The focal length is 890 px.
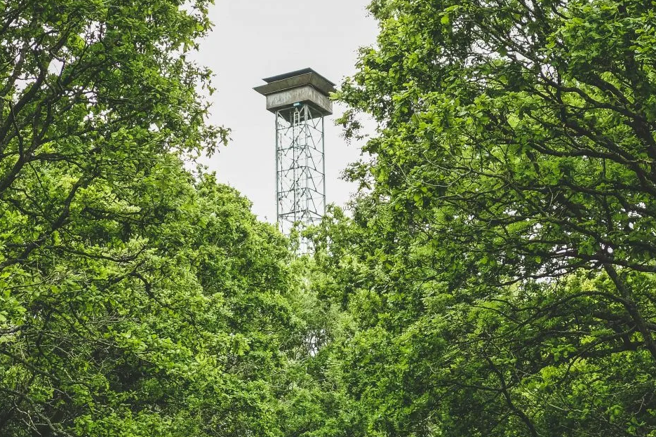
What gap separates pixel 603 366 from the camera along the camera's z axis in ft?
44.3

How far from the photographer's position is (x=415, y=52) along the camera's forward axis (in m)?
11.9

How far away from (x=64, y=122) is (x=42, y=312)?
3.07 meters

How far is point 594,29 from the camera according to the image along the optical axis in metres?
9.71

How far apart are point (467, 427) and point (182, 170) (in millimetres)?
6708

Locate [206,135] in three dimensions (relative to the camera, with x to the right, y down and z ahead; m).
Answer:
(-2.45, -1.65, 17.91)

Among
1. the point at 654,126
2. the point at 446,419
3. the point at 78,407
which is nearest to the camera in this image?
the point at 654,126

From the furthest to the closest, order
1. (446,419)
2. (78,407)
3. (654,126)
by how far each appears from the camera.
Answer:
(78,407) > (446,419) > (654,126)

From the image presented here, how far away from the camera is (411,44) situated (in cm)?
1238

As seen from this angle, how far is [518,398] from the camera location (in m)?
13.1

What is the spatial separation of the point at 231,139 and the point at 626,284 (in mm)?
8082

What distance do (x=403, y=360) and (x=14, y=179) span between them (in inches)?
273

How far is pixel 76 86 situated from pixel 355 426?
14536mm

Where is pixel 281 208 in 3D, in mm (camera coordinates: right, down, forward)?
(-2102, -416, 39881)

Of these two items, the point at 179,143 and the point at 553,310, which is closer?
the point at 553,310

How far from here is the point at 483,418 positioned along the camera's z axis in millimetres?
12860

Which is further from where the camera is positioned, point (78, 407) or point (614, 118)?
point (78, 407)

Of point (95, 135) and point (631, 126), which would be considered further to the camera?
point (95, 135)

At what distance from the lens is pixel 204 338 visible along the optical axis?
638 inches

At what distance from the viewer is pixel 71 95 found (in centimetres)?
1429

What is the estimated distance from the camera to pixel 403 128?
1166 cm

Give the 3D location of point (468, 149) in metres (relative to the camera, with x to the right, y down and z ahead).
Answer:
(1.79, -0.87, 11.68)

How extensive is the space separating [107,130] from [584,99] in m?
7.25
